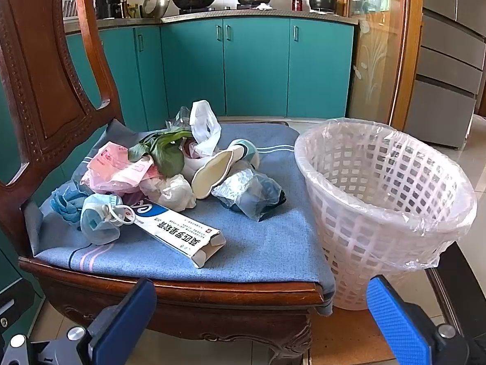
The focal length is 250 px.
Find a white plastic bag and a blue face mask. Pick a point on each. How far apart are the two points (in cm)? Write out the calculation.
White plastic bag: at (206, 128), depth: about 29.7 cm
Blue face mask: at (103, 217), depth: about 23.6 cm
Gap in the image plane: about 14.9 cm
Depth gap = 29.7 - 23.6 = 6.1 cm
Distance = sqrt(gap in the image plane^2 + depth gap^2) = sqrt(14.9^2 + 6.1^2) = 16.1 cm
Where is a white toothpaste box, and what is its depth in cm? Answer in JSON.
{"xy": [199, 241], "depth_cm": 22.4}
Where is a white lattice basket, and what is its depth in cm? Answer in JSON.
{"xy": [390, 202], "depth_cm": 45.9}
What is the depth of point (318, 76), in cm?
145.8
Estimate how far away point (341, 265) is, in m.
0.330
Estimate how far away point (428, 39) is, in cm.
107.5
